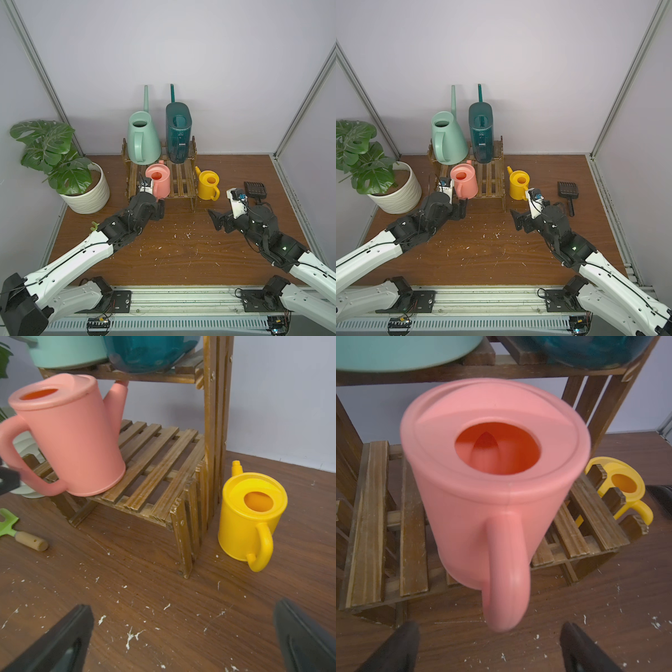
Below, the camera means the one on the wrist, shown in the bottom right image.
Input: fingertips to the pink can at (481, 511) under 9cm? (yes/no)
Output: yes
